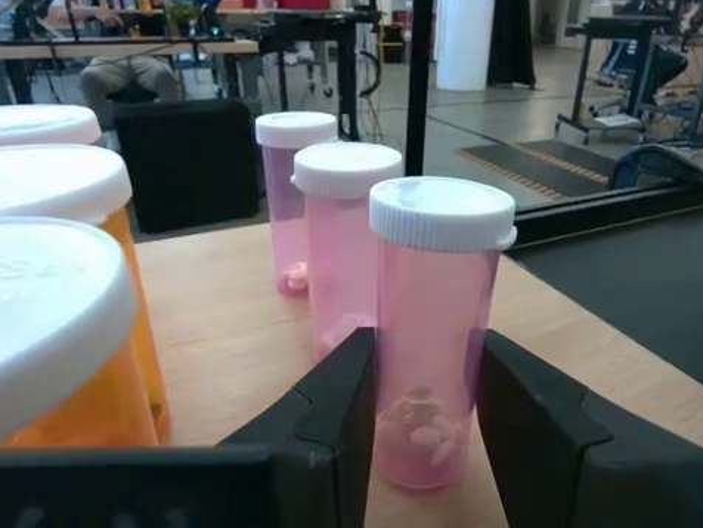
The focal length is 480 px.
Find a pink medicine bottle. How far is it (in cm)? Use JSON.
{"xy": [433, 329], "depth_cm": 9.1}
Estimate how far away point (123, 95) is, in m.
2.73
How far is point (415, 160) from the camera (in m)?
0.26
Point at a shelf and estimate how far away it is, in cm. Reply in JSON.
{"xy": [615, 371], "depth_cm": 14.3}
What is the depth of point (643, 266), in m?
0.30
